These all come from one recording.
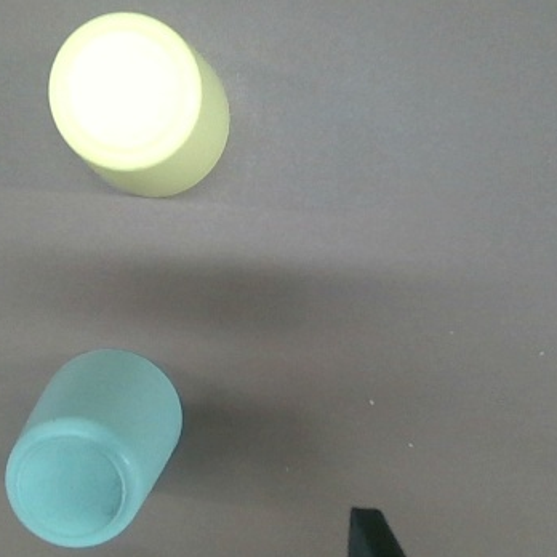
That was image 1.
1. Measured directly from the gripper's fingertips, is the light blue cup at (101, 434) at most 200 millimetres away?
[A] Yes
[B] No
[A] Yes
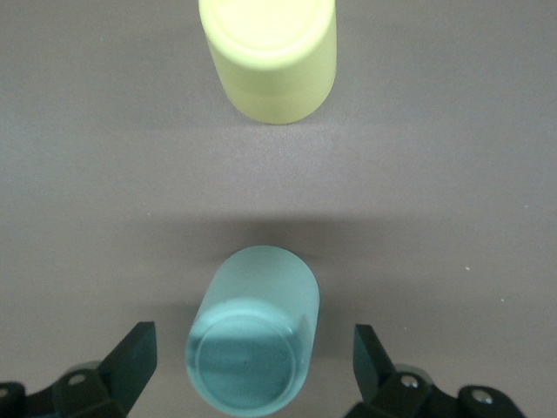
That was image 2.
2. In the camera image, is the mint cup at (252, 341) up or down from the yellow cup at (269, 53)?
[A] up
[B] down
[B] down
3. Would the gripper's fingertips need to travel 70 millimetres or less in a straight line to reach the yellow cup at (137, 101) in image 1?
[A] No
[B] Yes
[A] No
